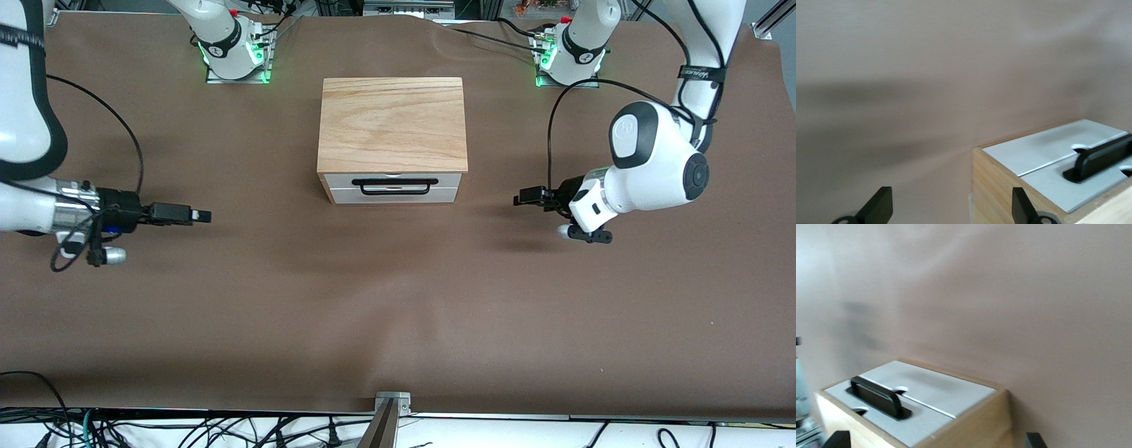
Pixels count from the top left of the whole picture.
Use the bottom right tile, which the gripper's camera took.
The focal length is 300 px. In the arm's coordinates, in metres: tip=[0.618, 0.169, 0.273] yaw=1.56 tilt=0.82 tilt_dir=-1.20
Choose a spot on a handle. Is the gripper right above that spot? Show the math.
Handle: pixel (879, 397)
Going straight down, the gripper lands at: (1112, 317)
Gap right in the image ≈ -0.285 m
Gap up in the image ≈ -0.170 m
Image right, in the arm's axes = (cos(yaw), sin(yaw)) = (cos(1.56), sin(1.56)) = (0.011, 1.000)
Image up, in the arm's axes = (-sin(yaw), cos(yaw)) = (-1.000, 0.011)
Move = gap right × image right + gap up × image up = -0.285 × (0.011, 1.000) + (-0.170) × (-1.000, 0.011) = (0.167, -0.287) m
Goal = tip + move = (0.618, 0.169) + (0.167, -0.287) = (0.785, -0.118) m
Distance to move = √(0.167² + (-0.287)²) = 0.332 m
Lined up (within 0.02 m)? 0.332 ≥ 0.02, so no
